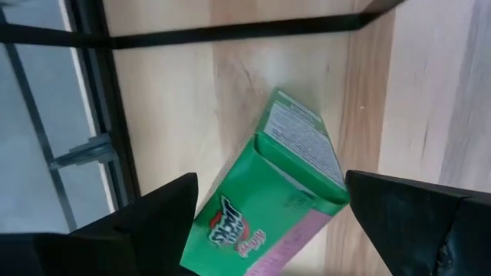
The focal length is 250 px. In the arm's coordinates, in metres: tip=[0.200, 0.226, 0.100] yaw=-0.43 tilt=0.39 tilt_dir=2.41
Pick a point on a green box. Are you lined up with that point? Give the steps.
Green box: at (268, 191)
Spot straight below the gripper: (270, 183)
Offset right in the picture ≈ 0.004 m
Offset up in the picture ≈ 0.005 m, ignoring height (the point only appears below the landing spot because of the viewpoint)
Picture right, in the arm's axes = (cos(yaw), sin(yaw)) = (cos(-0.43), sin(-0.43)) = (0.909, -0.417)
Picture up, in the arm's axes = (-sin(yaw), cos(yaw)) = (0.417, 0.909)
Move = offset right · picture right + offset up · picture up = 0.004 · (0.909, -0.417) + 0.005 · (0.417, 0.909) = (0.006, 0.003) m
Target = tip + move = (0.200, 0.226) + (0.006, 0.003) = (0.206, 0.229) m
Distance to move = √(0.006² + 0.003²) = 0.007 m
Lined up (within 0.02 m)? 0.007 < 0.02, so yes
